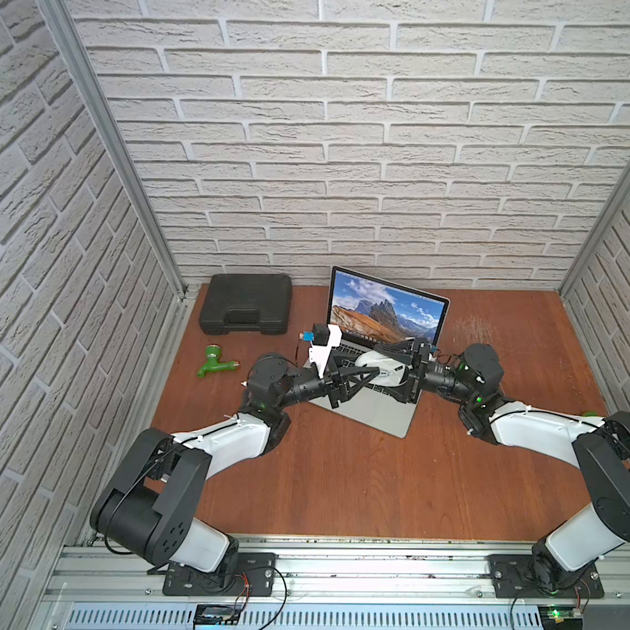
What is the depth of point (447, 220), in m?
1.086
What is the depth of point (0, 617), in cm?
64.2
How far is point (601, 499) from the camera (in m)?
0.482
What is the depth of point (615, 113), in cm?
87.0
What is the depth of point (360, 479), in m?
0.871
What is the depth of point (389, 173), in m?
0.980
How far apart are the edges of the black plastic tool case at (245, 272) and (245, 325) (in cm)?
17.5
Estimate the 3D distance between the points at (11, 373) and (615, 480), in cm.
87.4
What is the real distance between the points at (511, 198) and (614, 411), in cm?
60.4
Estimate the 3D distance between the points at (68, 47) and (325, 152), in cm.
51.6
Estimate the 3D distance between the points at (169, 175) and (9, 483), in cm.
71.2
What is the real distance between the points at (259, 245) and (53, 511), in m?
0.759
